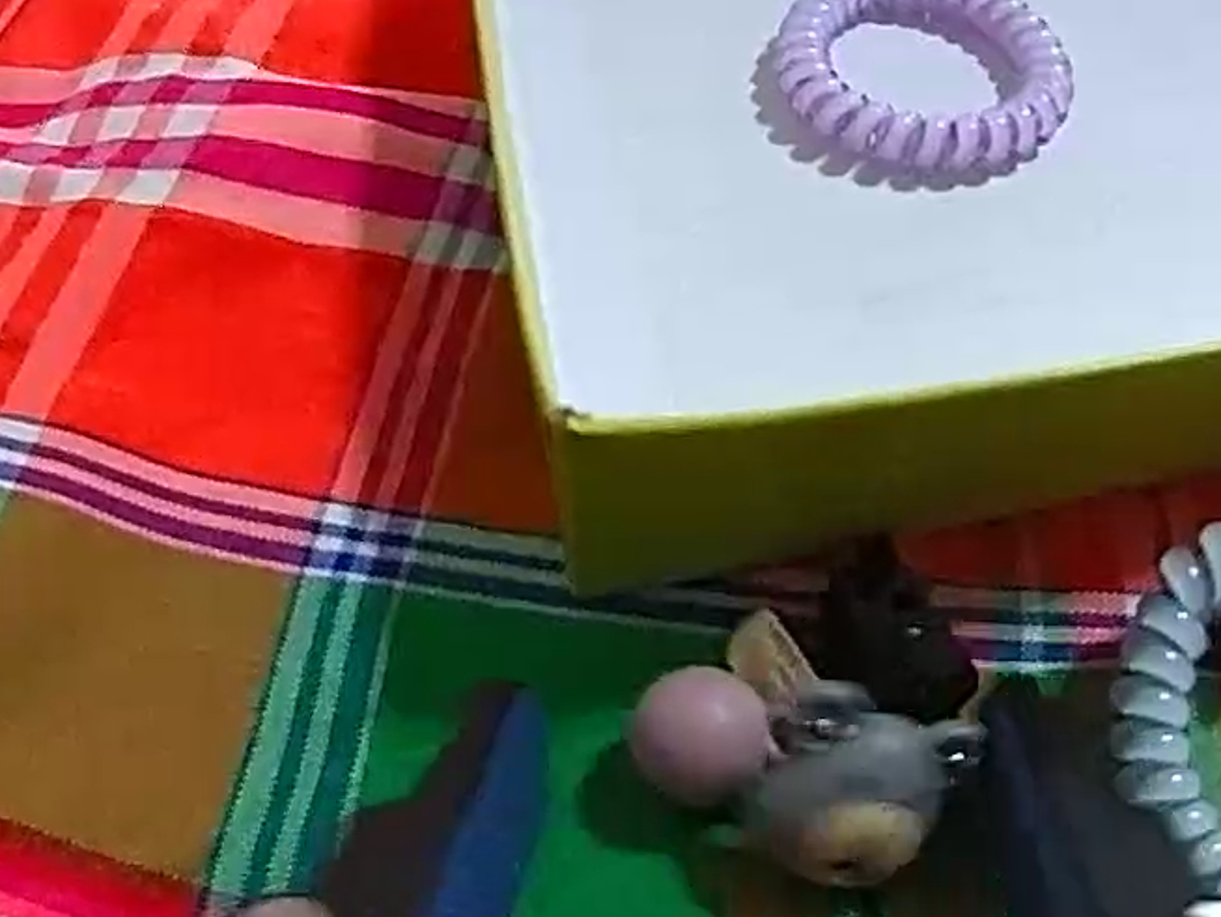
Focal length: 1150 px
For the plaid cloth versus the pink ball, the deeper object is the plaid cloth.
